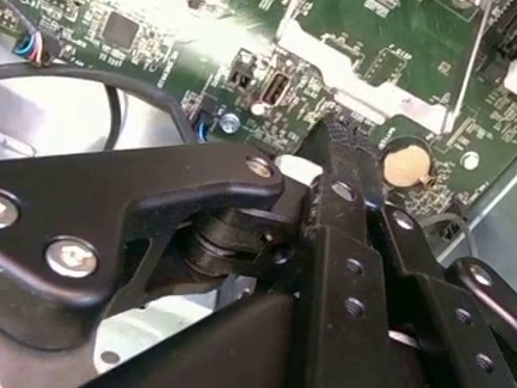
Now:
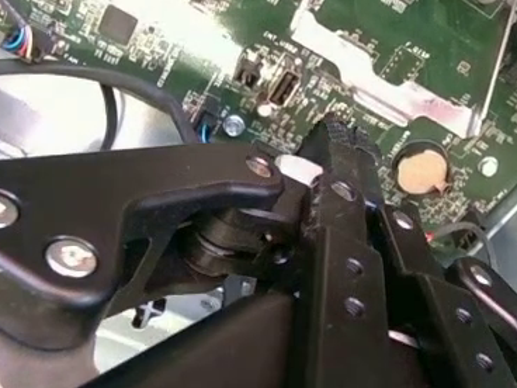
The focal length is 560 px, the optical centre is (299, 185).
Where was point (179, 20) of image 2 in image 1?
[177, 25]
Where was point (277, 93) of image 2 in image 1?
[269, 93]
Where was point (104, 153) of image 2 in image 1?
[107, 154]
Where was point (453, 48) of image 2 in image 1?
[433, 50]
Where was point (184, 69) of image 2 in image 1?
[183, 71]
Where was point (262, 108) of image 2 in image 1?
[255, 107]
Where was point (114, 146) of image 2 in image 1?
[117, 146]
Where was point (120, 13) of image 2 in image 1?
[122, 19]
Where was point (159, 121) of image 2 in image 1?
[160, 120]
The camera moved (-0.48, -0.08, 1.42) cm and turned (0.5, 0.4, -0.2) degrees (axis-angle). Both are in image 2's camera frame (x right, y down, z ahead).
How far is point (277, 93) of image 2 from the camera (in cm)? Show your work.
In image 1: (269, 93)
Lens distortion: small
Without the rotation = (269, 93) rotated by (-0.5, -0.4, 0.2) degrees = (265, 98)
Shift in x = 265 − 277 = -12 px
Pixels from centre = 265 − 299 = -34 px
Depth = (focal length × move right − pixels from centre × move ahead) / shift = (560 × (-0.48) − (-34) × 1.42) / (-12) = (-268.8 − (-48.28)) / (-12) = -220.52 / (-12) = 18.4 cm
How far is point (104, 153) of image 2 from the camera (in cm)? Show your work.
In image 1: (107, 154)
Lens distortion: small
Without the rotation = (107, 154) rotated by (-0.5, -0.4, 0.2) degrees = (103, 158)
Shift in y = 158 − 153 = 5 px, too small to triangulate
Depth ≈ 9.3 cm
